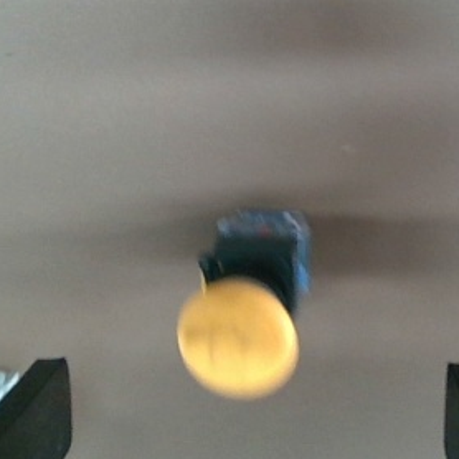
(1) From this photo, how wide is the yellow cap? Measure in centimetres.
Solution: Roughly 3.7 centimetres
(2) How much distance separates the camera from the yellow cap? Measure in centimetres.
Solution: Roughly 20.1 centimetres
